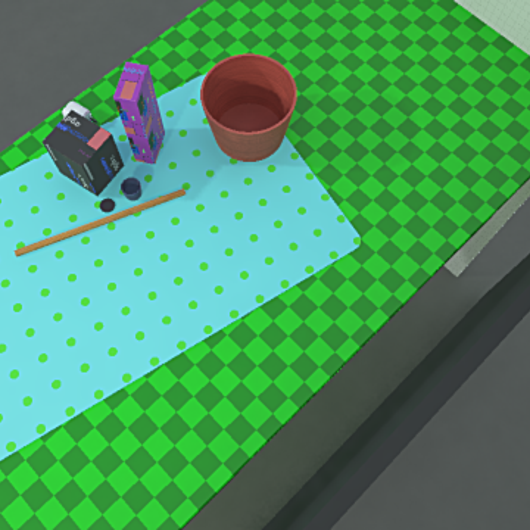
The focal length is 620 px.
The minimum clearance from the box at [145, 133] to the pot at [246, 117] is 6.4 centimeters.
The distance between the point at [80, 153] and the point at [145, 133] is 9.4 centimeters.
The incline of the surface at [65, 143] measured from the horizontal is 1°.
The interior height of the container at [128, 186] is 1.7 centimeters.
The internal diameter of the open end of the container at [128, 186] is 2.7 centimeters.
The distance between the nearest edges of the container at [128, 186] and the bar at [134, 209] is 1.1 centimeters.
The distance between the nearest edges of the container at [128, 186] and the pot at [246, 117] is 13.2 centimeters.
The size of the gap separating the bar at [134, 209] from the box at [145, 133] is 5.8 centimeters.
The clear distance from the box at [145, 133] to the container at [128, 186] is 3.9 centimeters.
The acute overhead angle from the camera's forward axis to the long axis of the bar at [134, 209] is 65°.
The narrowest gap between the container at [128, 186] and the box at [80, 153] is 2.6 centimeters.
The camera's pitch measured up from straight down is 21°.
